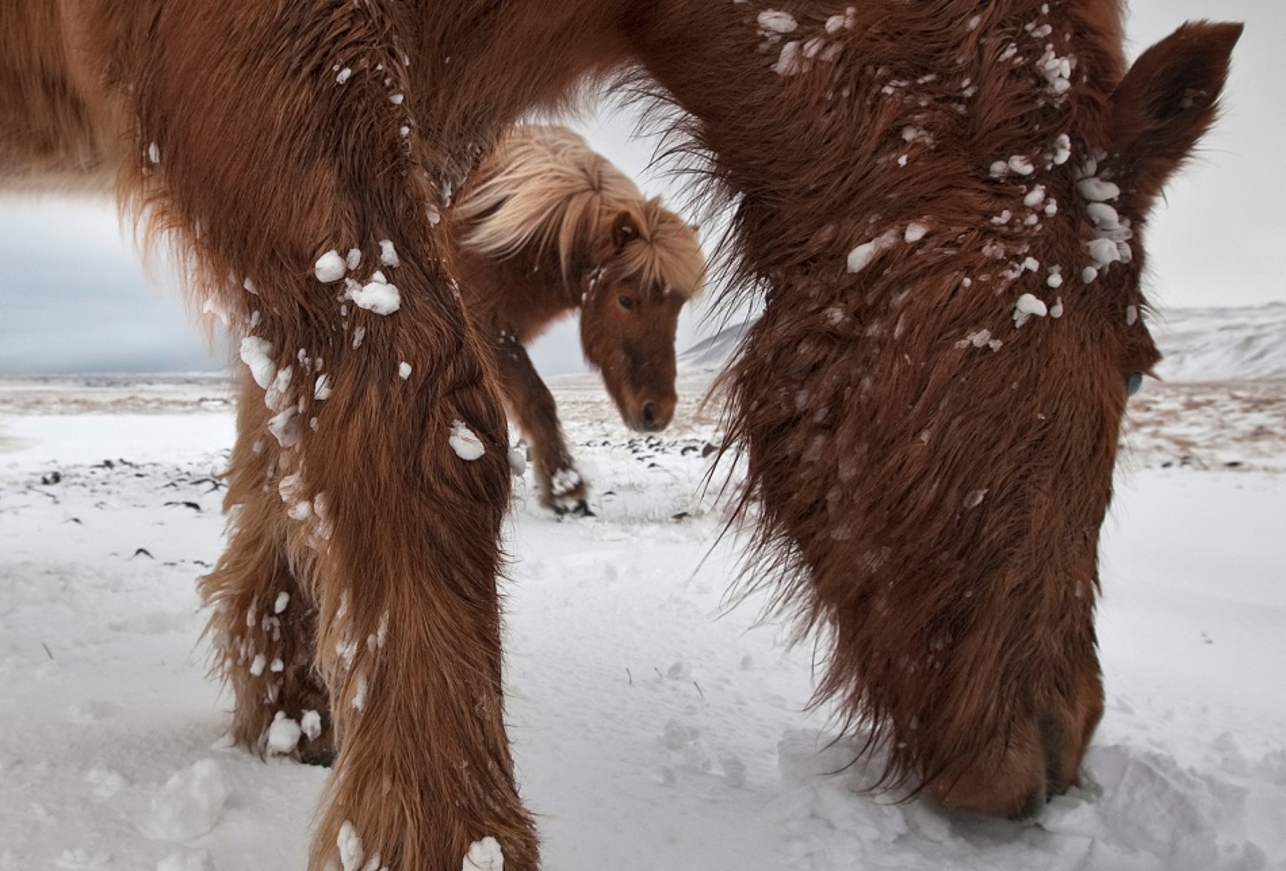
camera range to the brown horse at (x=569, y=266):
10 feet
